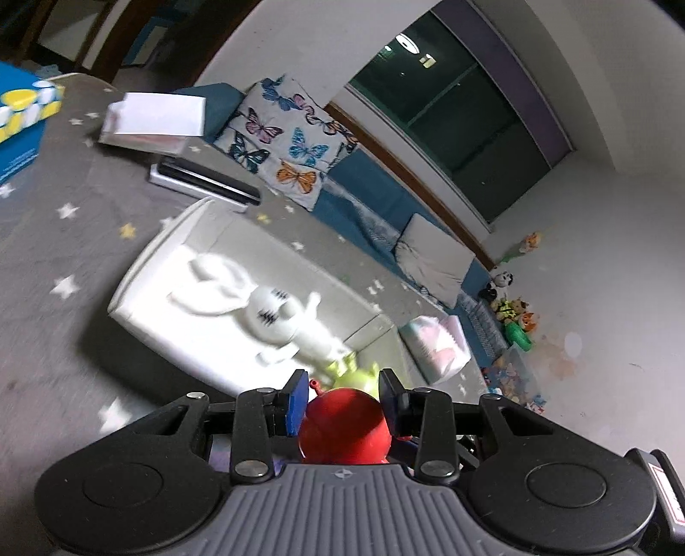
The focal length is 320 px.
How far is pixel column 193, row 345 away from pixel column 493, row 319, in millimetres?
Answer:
2505
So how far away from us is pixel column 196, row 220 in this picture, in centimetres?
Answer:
31.2
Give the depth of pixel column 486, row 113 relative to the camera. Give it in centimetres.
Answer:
244.9
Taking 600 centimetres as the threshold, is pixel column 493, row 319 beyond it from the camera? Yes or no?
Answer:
No
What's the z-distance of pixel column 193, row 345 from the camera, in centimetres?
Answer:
26.4
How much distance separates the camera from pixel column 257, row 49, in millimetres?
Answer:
1486
